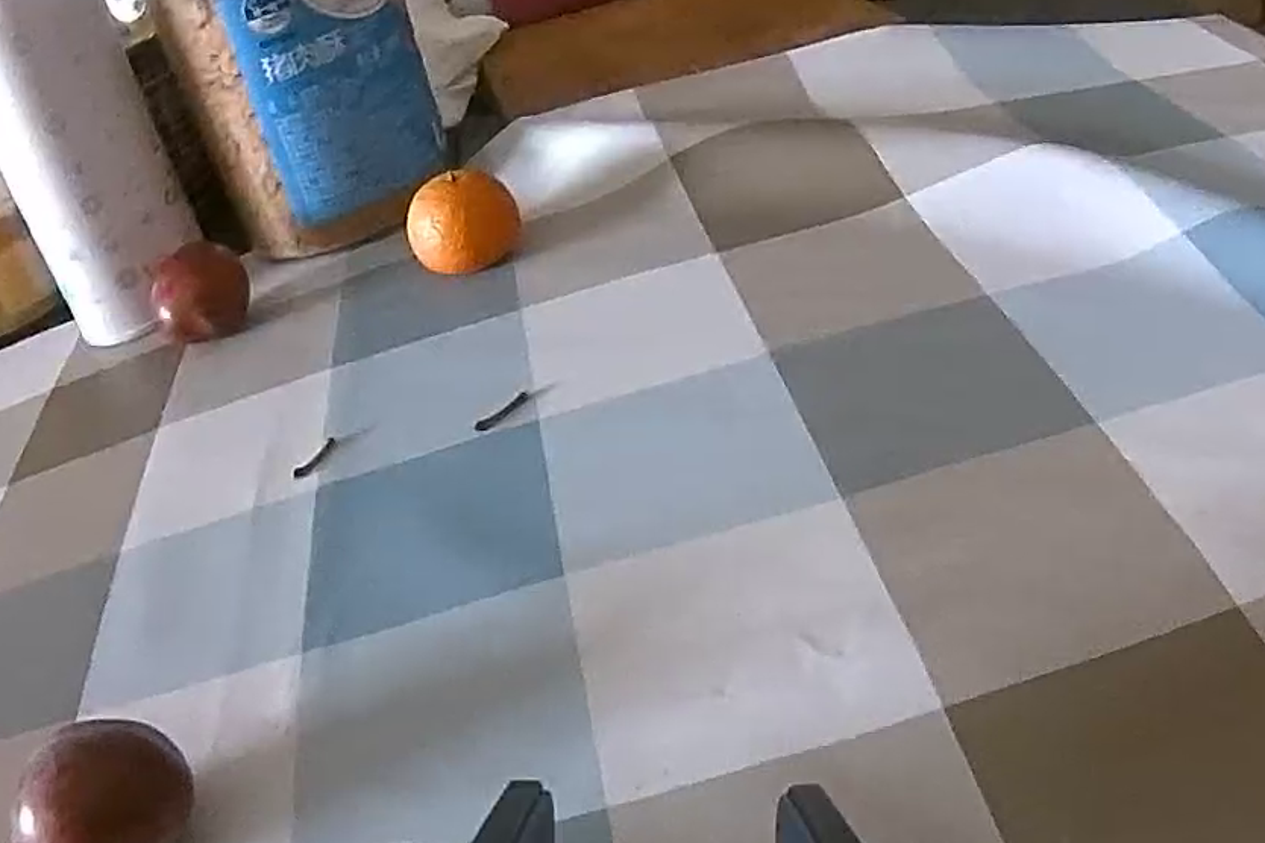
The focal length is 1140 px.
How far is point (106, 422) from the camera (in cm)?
36.9
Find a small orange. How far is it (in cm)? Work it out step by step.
Location: (464, 219)
Edges: (407, 239), (515, 203)
Apparent size = √((515 - 407)² + (239 - 203)²) = 114 px
Physical size ≈ 3.9 cm
Depth = focal length · physical size / apparent size = 1140 · 3.9 / 114 = 39.0 cm
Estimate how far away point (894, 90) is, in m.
0.413
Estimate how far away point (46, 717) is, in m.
0.257
